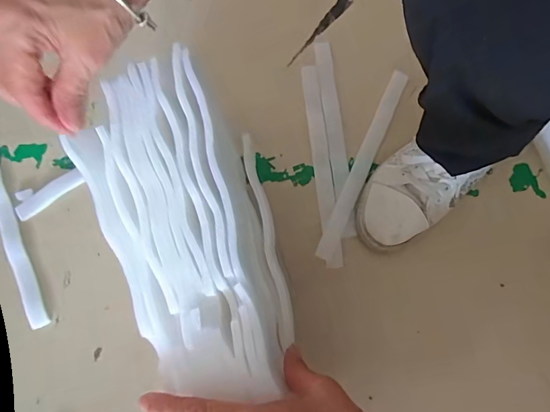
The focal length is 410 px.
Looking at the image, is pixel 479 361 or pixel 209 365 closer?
pixel 209 365

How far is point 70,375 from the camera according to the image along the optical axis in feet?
1.524

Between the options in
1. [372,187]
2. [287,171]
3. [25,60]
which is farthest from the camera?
[287,171]

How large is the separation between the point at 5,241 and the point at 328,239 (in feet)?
1.222

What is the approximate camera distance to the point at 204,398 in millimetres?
244

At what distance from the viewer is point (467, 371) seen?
0.454 meters

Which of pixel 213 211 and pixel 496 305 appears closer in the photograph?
pixel 213 211

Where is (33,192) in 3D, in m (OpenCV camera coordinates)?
(-0.286, -0.016, 0.508)

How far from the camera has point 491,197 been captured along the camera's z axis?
1.550ft

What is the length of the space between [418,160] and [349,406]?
0.890 feet

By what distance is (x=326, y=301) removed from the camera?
0.481 meters

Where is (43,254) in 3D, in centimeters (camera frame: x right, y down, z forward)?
(-27.0, 5.7, 50.1)

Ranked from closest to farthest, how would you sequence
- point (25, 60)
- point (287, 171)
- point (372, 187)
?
point (25, 60) < point (372, 187) < point (287, 171)

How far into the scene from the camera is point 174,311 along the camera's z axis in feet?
0.866

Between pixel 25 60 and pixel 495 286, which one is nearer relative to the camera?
pixel 25 60

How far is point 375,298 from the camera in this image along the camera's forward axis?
0.482 metres

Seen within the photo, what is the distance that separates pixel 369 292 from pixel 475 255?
5.20 inches

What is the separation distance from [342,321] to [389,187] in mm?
167

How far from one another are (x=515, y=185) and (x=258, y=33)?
1.201ft

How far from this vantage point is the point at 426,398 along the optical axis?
450 mm

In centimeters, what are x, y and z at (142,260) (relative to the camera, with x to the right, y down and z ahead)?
(-8.7, 3.5, 27.5)

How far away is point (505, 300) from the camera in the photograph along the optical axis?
45.8cm

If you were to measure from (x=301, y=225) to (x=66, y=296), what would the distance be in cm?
28.6
